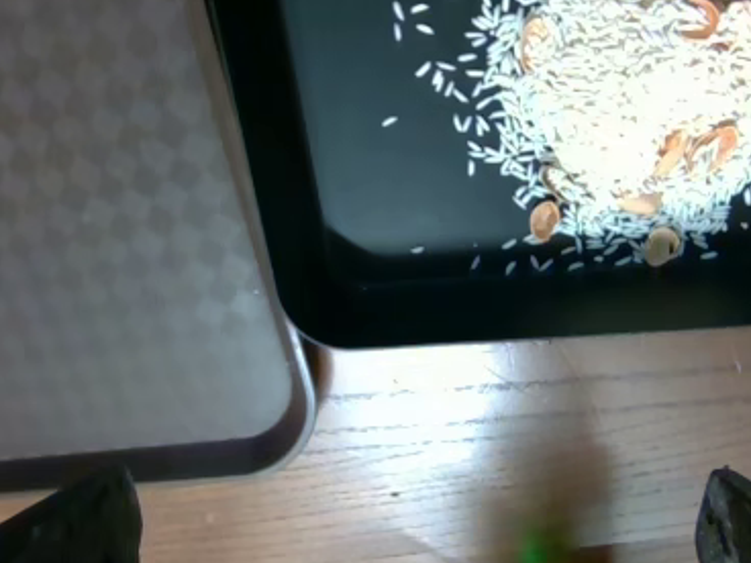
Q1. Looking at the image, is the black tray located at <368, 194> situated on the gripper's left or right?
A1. left

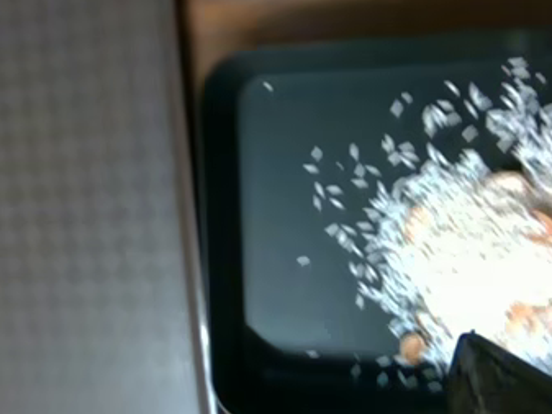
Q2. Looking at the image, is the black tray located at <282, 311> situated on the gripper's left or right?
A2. right

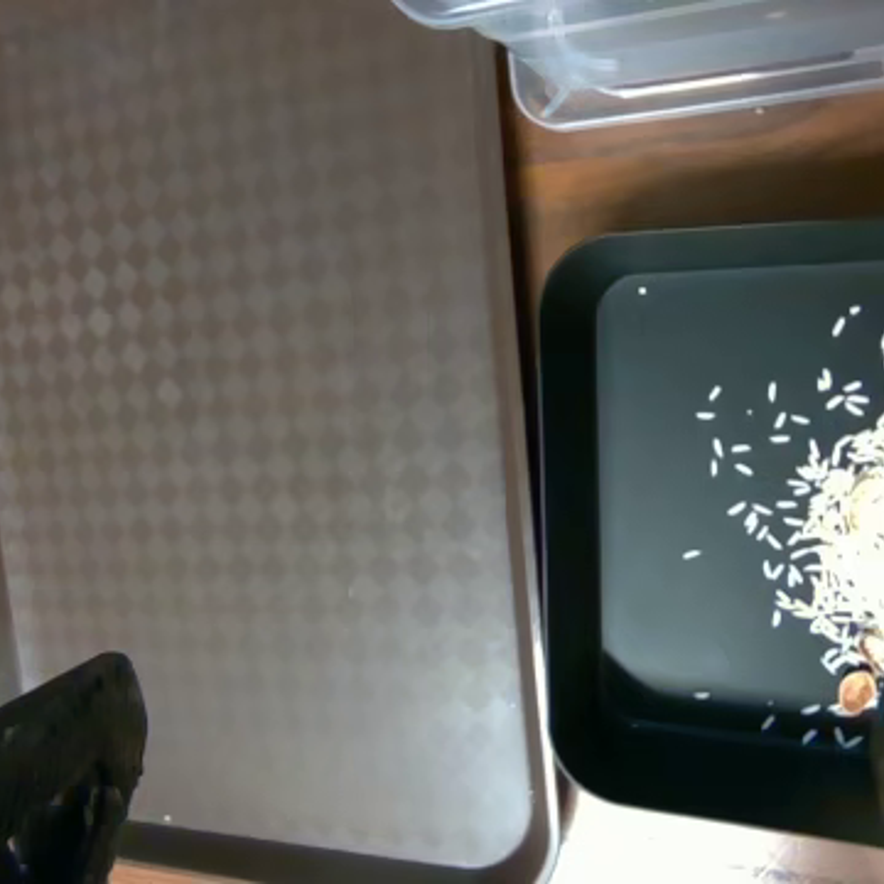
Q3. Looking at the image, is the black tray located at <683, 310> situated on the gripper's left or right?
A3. right

